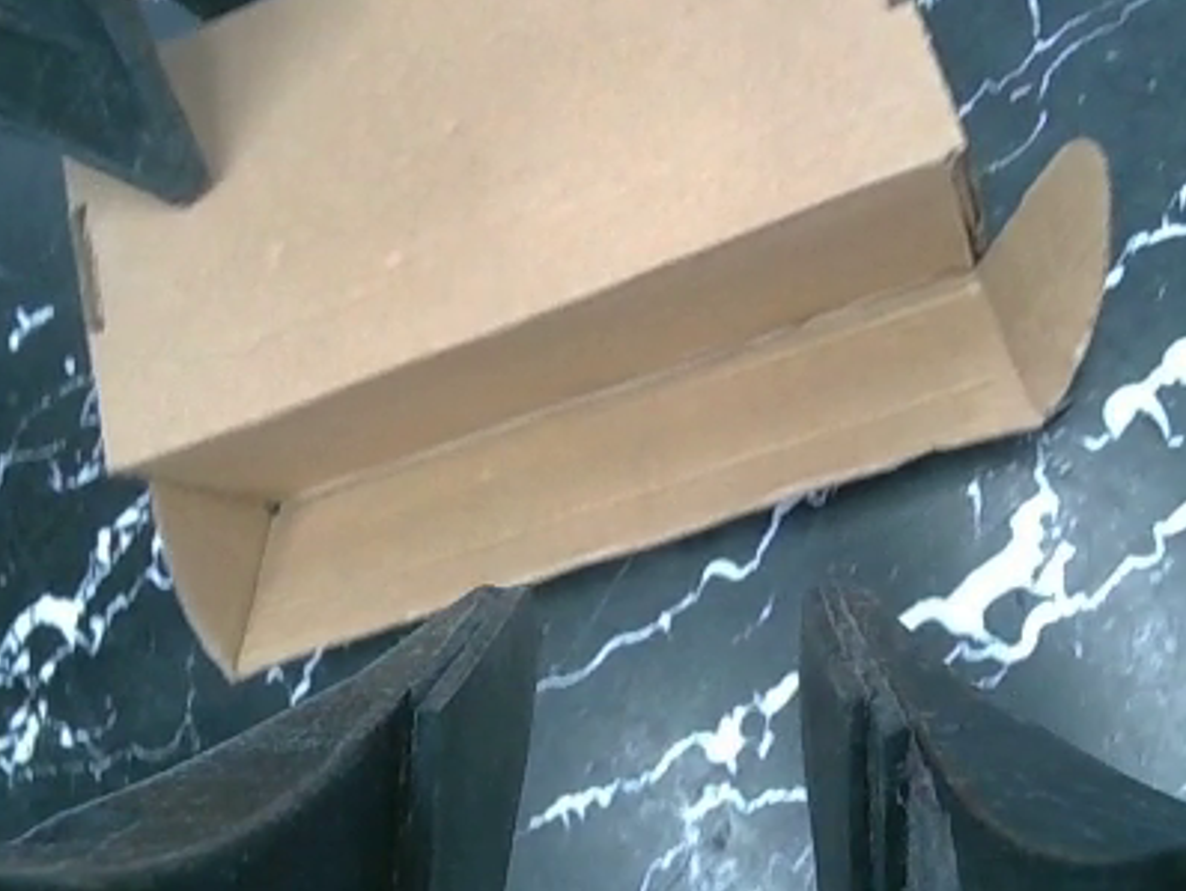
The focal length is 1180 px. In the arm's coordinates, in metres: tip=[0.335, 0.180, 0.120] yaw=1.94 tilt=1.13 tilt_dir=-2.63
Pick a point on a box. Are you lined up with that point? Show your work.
Box: at (579, 257)
Where the gripper would land if lowered vertically: (809, 664)
Gap right in the picture: about -0.032 m
Gap up in the picture: about 0.072 m
Picture right, in the arm's axes = (cos(yaw), sin(yaw)) = (cos(1.94), sin(1.94)) = (-0.361, 0.933)
Picture up, in the arm's axes = (-sin(yaw), cos(yaw)) = (-0.933, -0.361)
Move = gap right * picture right + gap up * picture up = -0.032 * (-0.361, 0.933) + 0.072 * (-0.933, -0.361) = (-0.056, -0.056) m
New position = tip + move = (0.335, 0.180) + (-0.056, -0.056) = (0.279, 0.124) m
Length of the move = sqrt((-0.056)^2 + (-0.056)^2) = 0.079 m
Lined up (within 0.02 m)? 0.079 >= 0.02, so no
